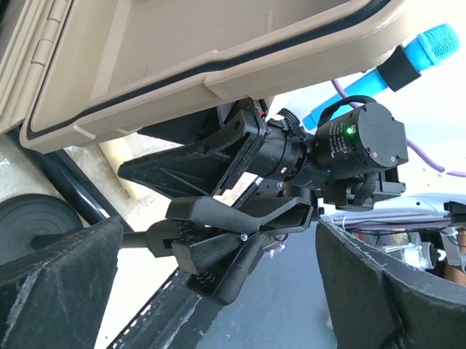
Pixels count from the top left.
The tan case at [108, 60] lies roughly 0.170 meters from the fingertips.
The left/right displacement of the microphone relative to the tool tip is 0.261 meters right.
The axial distance from the jaws to the microphone is 0.310 meters.
